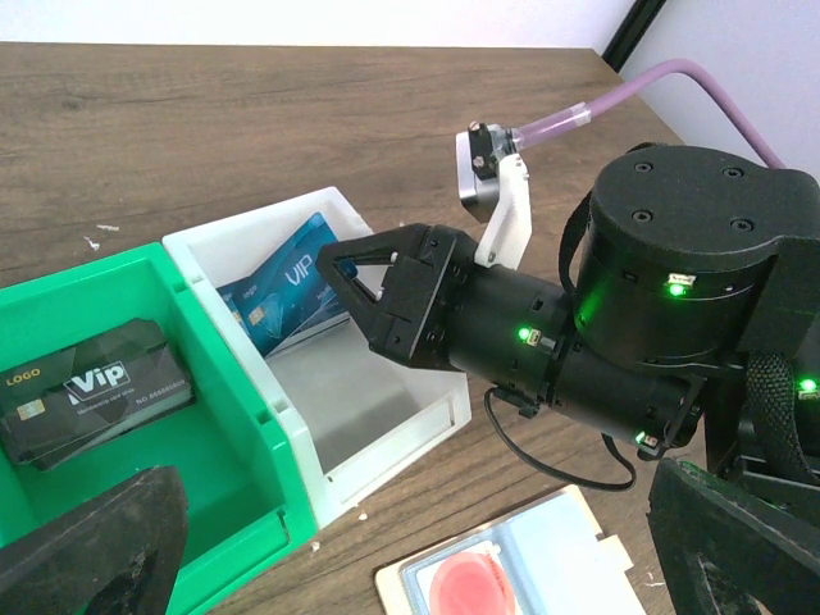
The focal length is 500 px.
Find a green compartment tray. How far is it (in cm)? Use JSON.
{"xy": [226, 445], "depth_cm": 30.2}
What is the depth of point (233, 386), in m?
0.249
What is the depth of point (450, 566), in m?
0.300
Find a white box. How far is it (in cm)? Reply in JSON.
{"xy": [360, 415], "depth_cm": 34.5}
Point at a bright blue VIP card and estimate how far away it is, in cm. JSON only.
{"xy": [283, 301], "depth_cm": 31.3}
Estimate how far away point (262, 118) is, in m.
0.489
